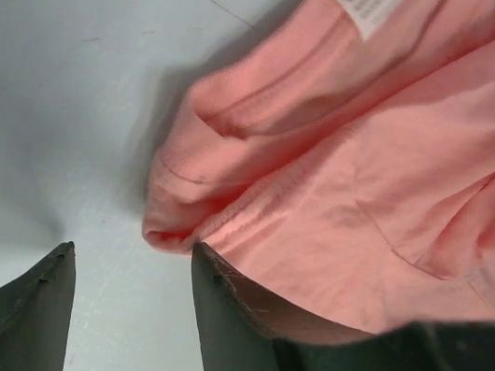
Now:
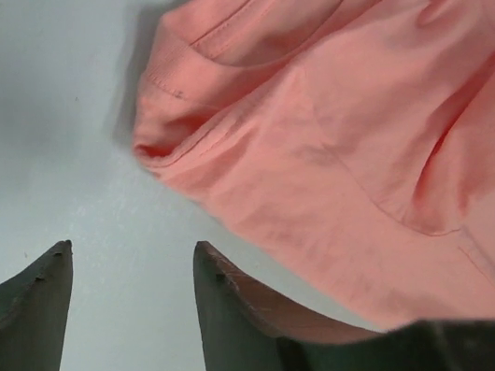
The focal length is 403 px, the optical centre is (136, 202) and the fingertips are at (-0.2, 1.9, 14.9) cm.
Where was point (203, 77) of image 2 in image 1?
[230, 157]
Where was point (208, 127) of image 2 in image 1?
[237, 207]
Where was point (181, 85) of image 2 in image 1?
[204, 170]
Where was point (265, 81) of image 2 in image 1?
[307, 151]
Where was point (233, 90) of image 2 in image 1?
[264, 160]
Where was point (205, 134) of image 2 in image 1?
[233, 213]
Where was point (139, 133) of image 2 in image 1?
[151, 218]
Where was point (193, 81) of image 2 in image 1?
[219, 164]
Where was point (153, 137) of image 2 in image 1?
[168, 223]
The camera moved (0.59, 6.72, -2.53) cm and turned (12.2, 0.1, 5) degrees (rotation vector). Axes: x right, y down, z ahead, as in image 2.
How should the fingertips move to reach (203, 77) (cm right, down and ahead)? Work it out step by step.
Same point in image 1: (230, 157)
Lens distortion: small
With the camera's turn undone = (230, 157) rotated by (-12.2, -0.1, -5) degrees = (228, 235)
Disparity in y = 235 − 77 = 158 px
Pixels from centre = 235 − 202 = 33 px
Depth = (focal length × move down − pixels from centre × move ahead) ÷ disparity = (403 × 6.72 − 33 × (-2.53)) ÷ 158 = (2708.16 − (-83.49)) ÷ 158 = 2791.65 ÷ 158 = 17.7 cm
Right of the camera = (x − centre x) × depth ÷ focal length = (203 − 136) × 17.7 ÷ 403 = 2.9 cm
Down from the camera = (y − centre y) × depth ÷ focal length = (77 − 202) × 17.7 ÷ 403 = -5.5 cm
Offset = (right, down, depth) − fingertips = (2.9, -5.5, 17.7) − (-0.2, 1.9, 14.9) = (3.1, -7.4, 2.8) cm
If I closed now, would that point be between the fingertips? no
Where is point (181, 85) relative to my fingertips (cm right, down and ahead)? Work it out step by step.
Same point in image 1: (204, 170)
Lens distortion: small
With the camera's turn undone = (204, 170) rotated by (-12.2, -0.1, -5) degrees = (204, 250)
Disparity in y = 250 − 85 = 165 px
Pixels from centre = 250 − 202 = 48 px
Depth = (focal length × move down − pixels from centre × move ahead) ÷ disparity = (403 × 6.72 − 48 × (-2.53)) ÷ 165 = (2708.16 − (-121.44)) ÷ 165 = 2829.6 ÷ 165 = 17.1 cm
Right of the camera = (x − centre x) × depth ÷ focal length = (181 − 136) × 17.1 ÷ 403 = 1.9 cm
Down from the camera = (y − centre y) × depth ÷ focal length = (85 − 202) × 17.1 ÷ 403 = -5.0 cm
Offset = (right, down, depth) − fingertips = (1.9, -5.0, 17.1) − (-0.2, 1.9, 14.9) = (2.1, -6.9, 2.2) cm
If I closed now, would that point be between the fingertips? no
